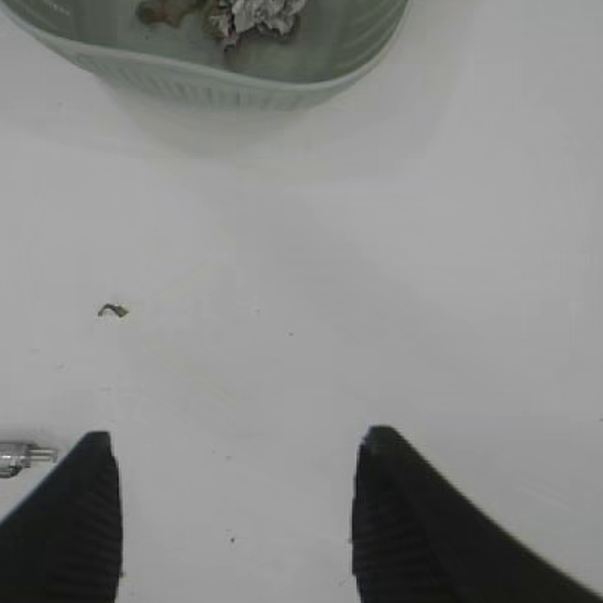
Where does the silver pen near [0, 459] sit laterally compared with the fingertips?
Left: 10.2 centimetres.

How far forward must the end effector still travel before its fingertips draw level with the silver pen near [0, 459]?
17.4 centimetres.

